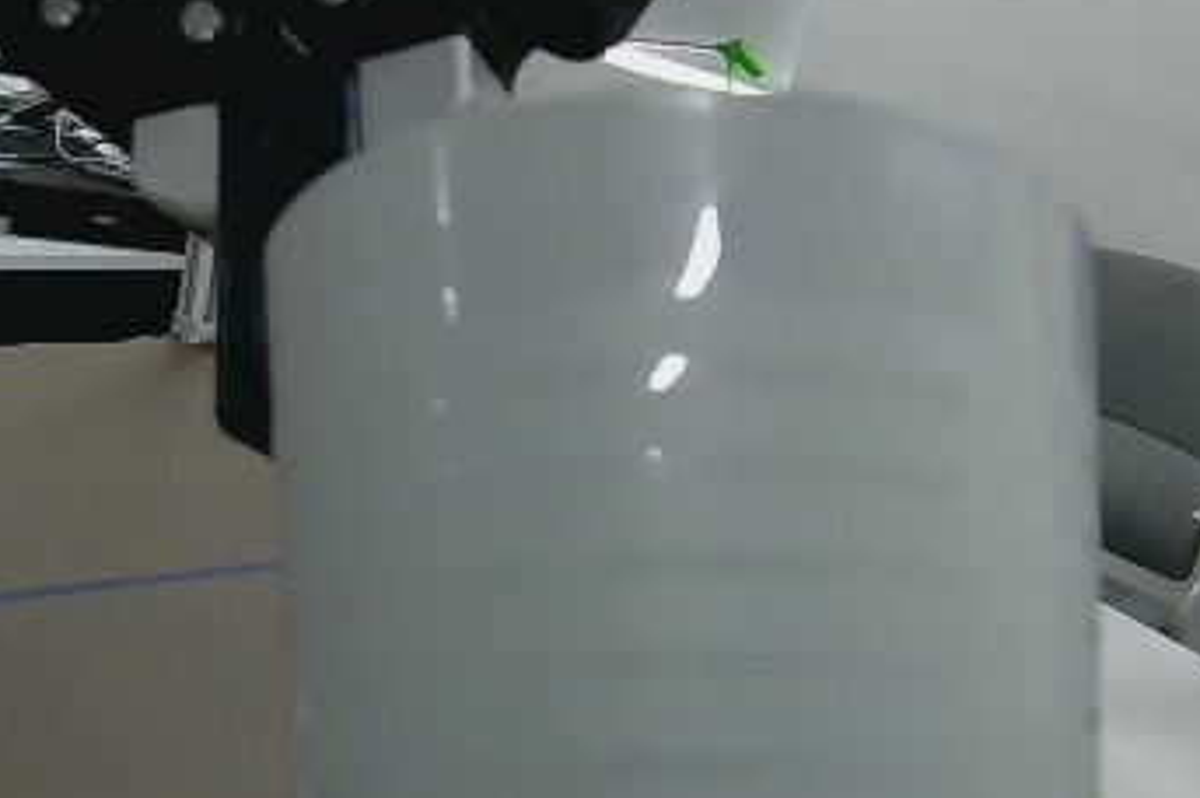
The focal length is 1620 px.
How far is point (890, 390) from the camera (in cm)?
11.3
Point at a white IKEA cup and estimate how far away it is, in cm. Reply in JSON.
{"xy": [683, 397], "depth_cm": 11.0}
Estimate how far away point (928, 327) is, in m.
0.115
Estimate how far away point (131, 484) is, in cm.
109.2
